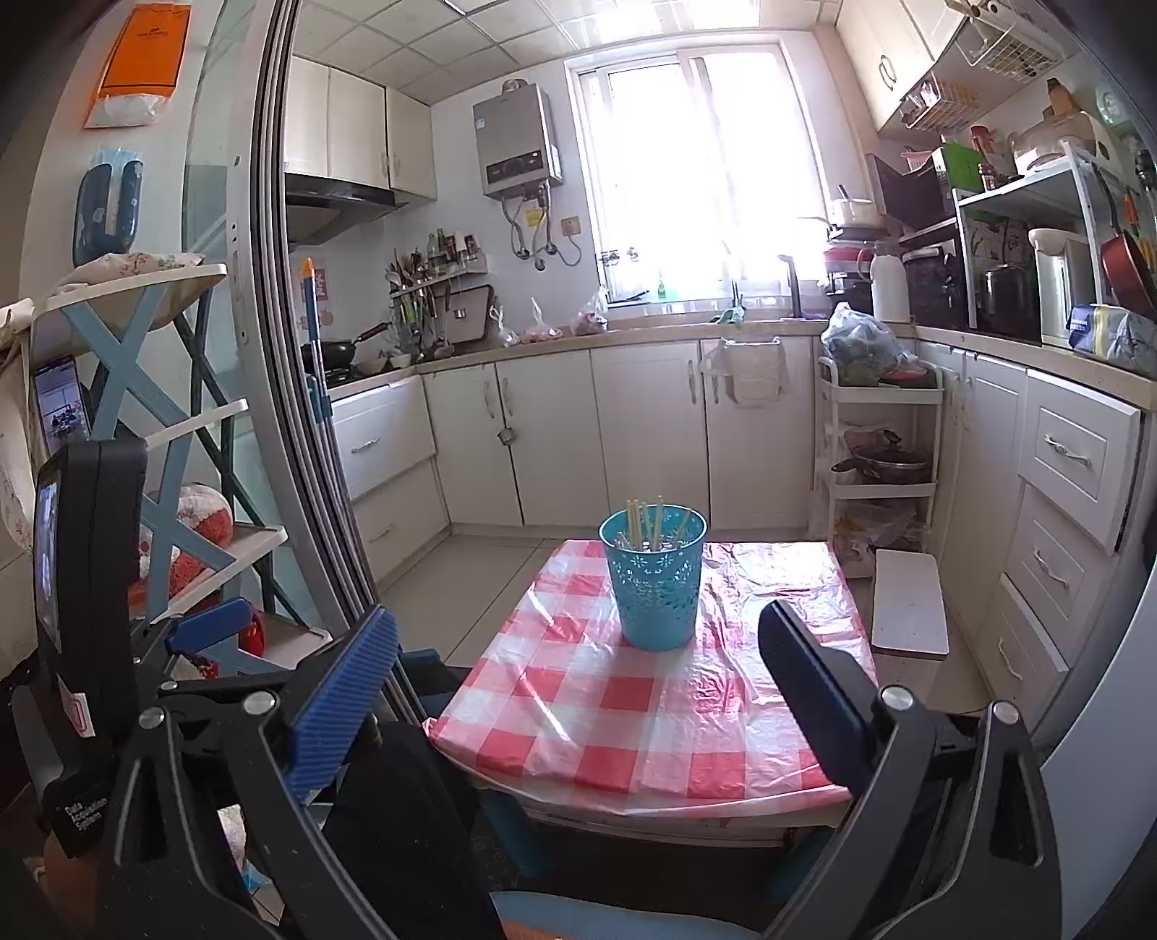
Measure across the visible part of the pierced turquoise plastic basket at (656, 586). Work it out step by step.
Real size ≈ 10.7 cm
Edges: (611, 581), (700, 580)
Apparent size = sqrt((700 - 611)^2 + (581 - 580)^2) = 89 px
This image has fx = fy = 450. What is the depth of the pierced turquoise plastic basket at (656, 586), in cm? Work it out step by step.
Distance from the camera = focal length * real size / apparent size = 450 * 10.7 / 89 = 54.1 cm
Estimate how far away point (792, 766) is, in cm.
32.6
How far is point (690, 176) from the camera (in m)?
1.622
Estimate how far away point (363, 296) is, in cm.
199.4
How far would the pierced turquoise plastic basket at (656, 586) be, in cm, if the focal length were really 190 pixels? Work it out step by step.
Distance from the camera = focal length * real size / apparent size = 190 * 10.7 / 89 = 22.8 cm
